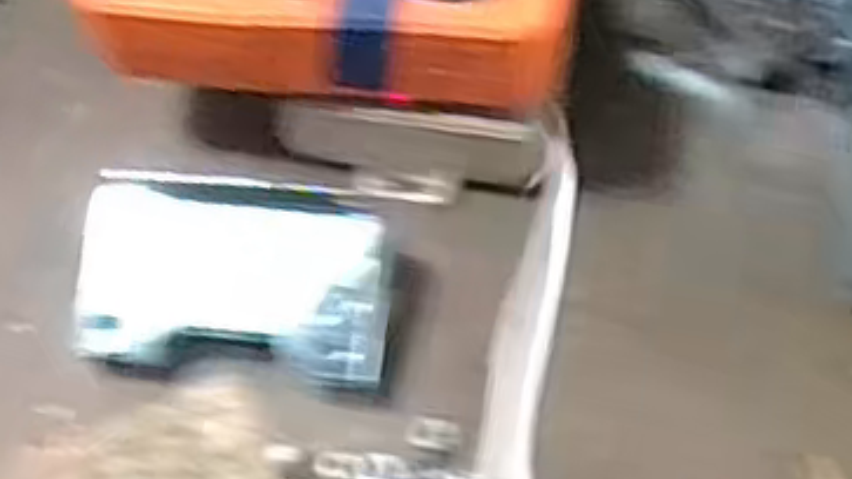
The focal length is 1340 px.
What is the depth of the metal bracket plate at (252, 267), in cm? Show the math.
Edges: (78, 262), (393, 295)
True size: about 8.5 cm
Apparent size = sqrt((393 - 78)^2 + (295 - 262)^2) = 317 px
Distance from the camera = focal length * true size / apparent size = 1340 * 8.5 / 317 = 35.9 cm
